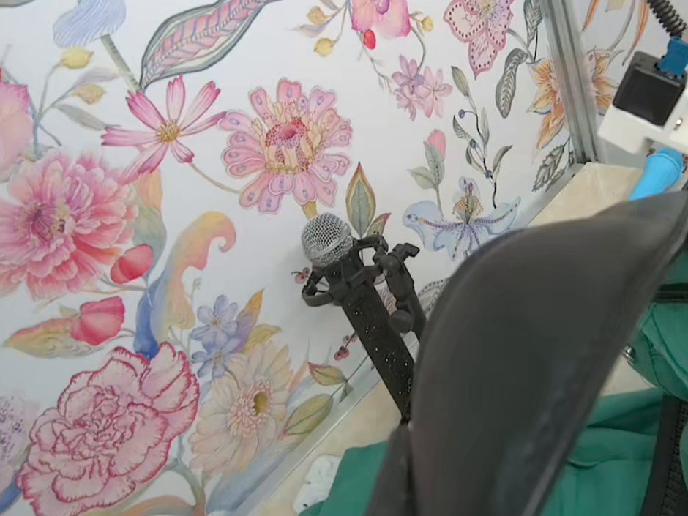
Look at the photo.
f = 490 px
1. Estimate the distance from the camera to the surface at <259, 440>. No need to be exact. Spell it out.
sixty-one centimetres
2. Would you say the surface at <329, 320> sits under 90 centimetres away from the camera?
yes
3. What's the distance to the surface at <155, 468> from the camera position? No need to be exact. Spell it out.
fifty-six centimetres
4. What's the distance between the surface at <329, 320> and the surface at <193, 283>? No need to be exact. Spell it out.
seventeen centimetres
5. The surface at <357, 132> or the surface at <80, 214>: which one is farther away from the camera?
the surface at <357, 132>
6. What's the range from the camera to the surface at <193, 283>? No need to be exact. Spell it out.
fifty-three centimetres
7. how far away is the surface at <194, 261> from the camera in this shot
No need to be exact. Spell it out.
fifty-three centimetres
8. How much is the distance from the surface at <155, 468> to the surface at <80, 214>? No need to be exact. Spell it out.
twenty-five centimetres
